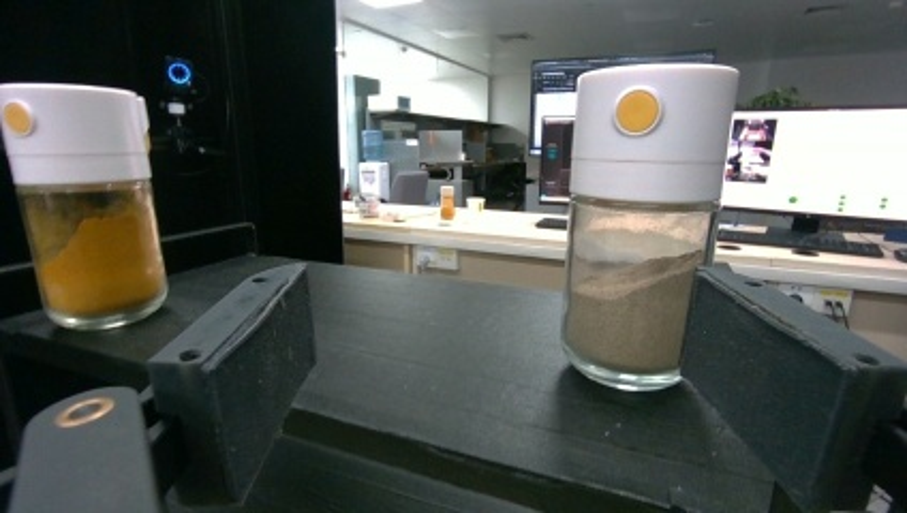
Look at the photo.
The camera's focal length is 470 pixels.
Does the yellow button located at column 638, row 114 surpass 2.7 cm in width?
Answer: No.
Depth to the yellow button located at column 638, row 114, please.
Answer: 15.9 cm.
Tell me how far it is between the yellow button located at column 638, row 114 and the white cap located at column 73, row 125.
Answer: It's about 23.3 cm.
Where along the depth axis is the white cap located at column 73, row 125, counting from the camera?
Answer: The depth is 20.1 cm.
